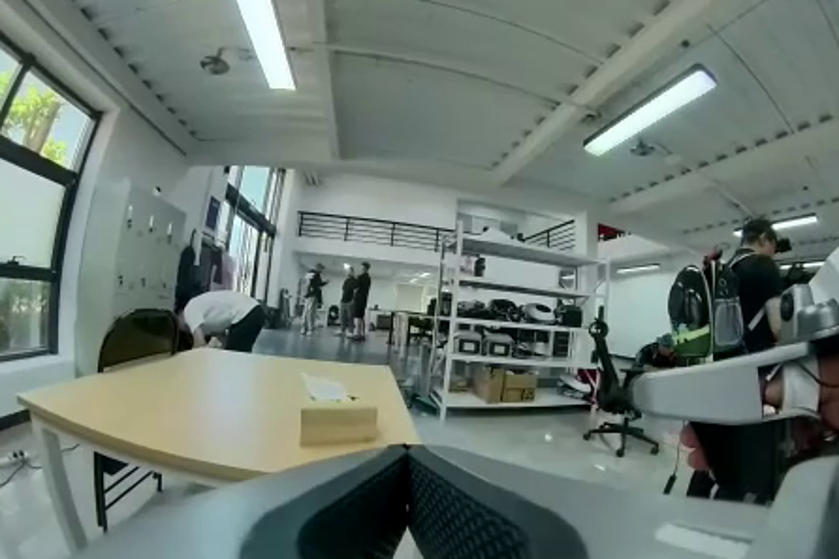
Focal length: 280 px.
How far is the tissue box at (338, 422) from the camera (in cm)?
57.5
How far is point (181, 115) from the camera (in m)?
2.096
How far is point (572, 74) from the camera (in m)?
1.522
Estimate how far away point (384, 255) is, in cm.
501.7
